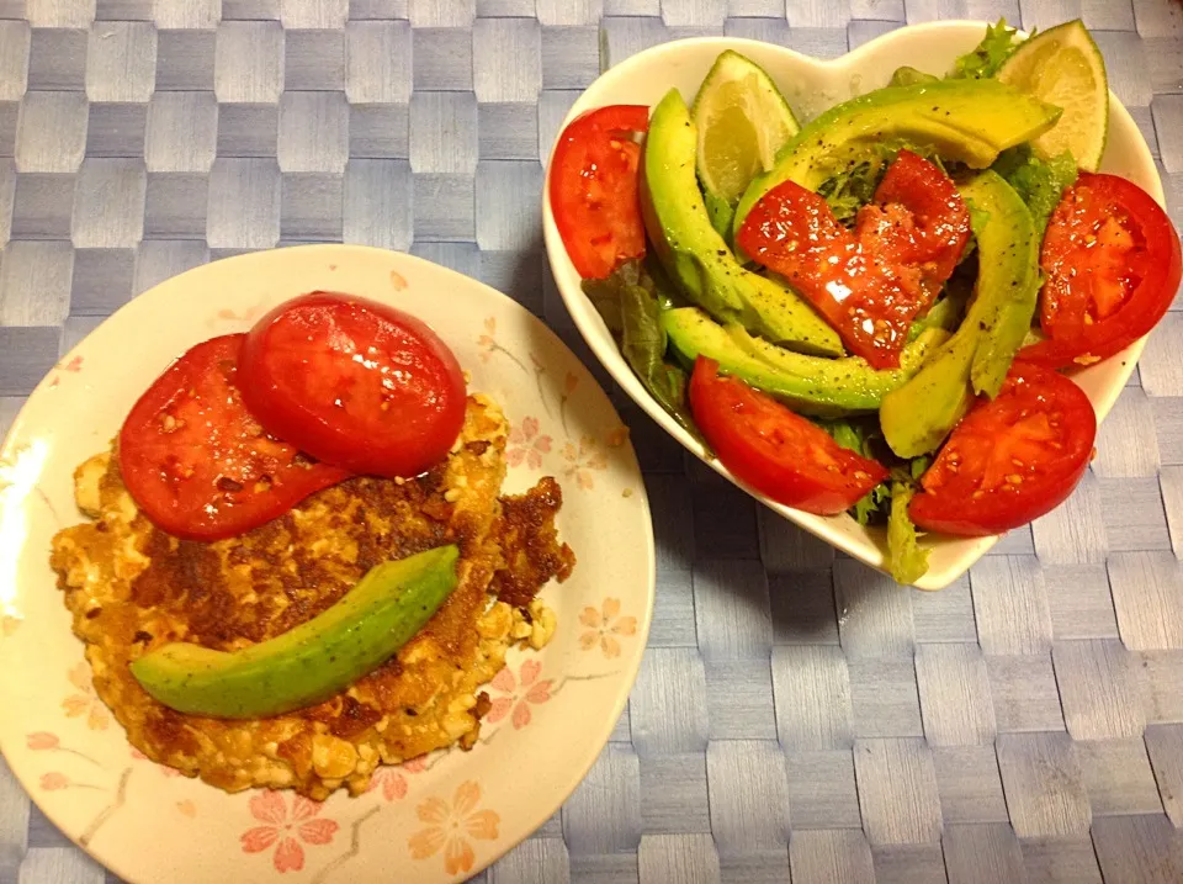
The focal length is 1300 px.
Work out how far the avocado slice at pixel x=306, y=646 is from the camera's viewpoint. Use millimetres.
Relative to the camera, the avocado slice at pixel x=306, y=646 sits at a depth of 368 mm.

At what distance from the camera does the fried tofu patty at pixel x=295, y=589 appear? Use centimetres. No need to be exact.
From where the picture was taken, the fried tofu patty at pixel x=295, y=589 is about 39 cm away.

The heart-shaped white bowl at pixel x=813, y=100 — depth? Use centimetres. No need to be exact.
Looking through the camera, the heart-shaped white bowl at pixel x=813, y=100 is about 37 cm away.

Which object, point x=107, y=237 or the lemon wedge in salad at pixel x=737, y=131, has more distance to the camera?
Checking point x=107, y=237 against the lemon wedge in salad at pixel x=737, y=131, the farther from the camera turns out to be point x=107, y=237.

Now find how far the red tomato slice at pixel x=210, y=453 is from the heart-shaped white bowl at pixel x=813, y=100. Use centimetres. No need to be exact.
Between the heart-shaped white bowl at pixel x=813, y=100 and the red tomato slice at pixel x=210, y=453, the distance is 21 cm.

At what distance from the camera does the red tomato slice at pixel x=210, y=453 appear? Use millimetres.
From where the picture was taken, the red tomato slice at pixel x=210, y=453 is about 394 mm away.

